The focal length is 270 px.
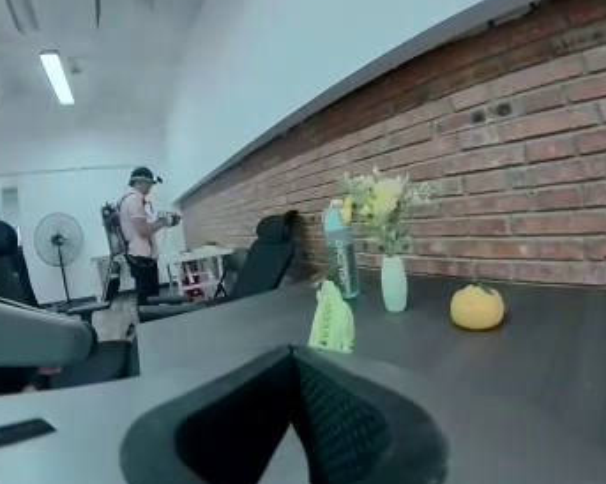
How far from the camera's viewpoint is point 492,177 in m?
0.616

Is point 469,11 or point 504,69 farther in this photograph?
point 504,69

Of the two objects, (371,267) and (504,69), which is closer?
(504,69)

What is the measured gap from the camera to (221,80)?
5.497 feet

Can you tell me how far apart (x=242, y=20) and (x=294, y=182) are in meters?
1.097

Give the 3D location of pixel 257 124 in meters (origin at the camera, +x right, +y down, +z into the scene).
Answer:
(-0.246, -0.626, 1.336)

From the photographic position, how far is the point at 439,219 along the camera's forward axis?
771 mm

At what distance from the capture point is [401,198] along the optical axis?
591 millimetres

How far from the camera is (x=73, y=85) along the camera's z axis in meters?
2.606

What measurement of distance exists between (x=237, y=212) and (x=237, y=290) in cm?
86.3

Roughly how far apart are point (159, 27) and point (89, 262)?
3.462 meters

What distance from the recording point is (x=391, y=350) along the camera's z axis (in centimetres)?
44.1

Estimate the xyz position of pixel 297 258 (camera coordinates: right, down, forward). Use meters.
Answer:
(-0.029, 0.093, 1.465)

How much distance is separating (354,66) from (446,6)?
33.9 centimetres

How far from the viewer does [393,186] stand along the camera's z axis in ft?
1.956

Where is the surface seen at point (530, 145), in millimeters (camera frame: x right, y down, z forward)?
(561, -225, 517)

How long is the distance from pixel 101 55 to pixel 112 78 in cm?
54.7

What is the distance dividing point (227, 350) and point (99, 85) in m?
4.294

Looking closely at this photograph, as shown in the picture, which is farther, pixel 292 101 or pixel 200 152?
pixel 200 152

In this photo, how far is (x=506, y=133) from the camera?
1.834 ft

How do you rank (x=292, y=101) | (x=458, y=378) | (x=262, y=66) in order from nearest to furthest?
(x=458, y=378), (x=292, y=101), (x=262, y=66)

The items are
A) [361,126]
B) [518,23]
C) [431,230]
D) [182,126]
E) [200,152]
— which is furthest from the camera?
[182,126]

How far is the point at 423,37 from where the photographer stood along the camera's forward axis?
56.9 centimetres
